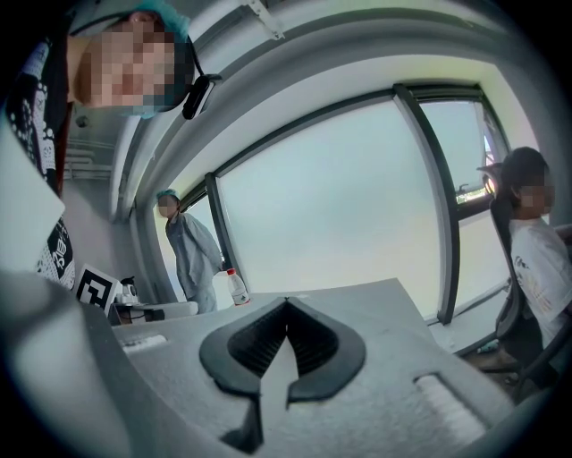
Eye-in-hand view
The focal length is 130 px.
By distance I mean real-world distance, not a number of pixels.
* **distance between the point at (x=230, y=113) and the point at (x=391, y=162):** 1050mm
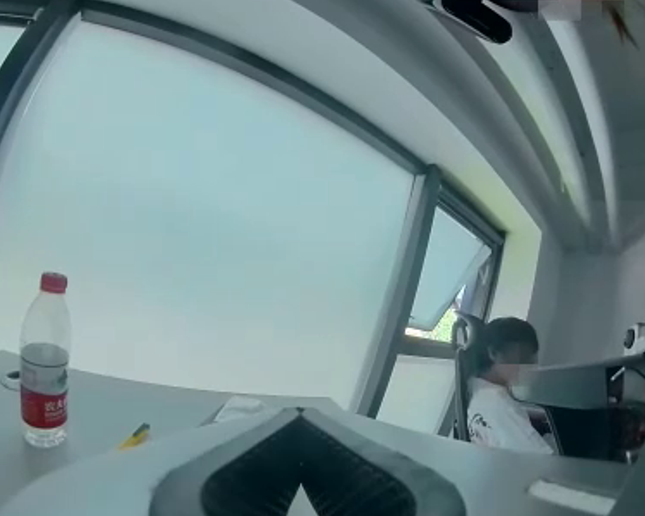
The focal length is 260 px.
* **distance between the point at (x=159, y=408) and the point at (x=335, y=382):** 898mm
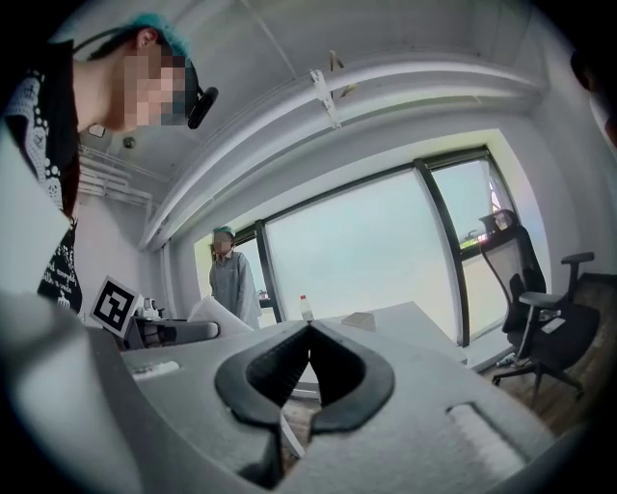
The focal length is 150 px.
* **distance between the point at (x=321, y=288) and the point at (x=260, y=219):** 956mm
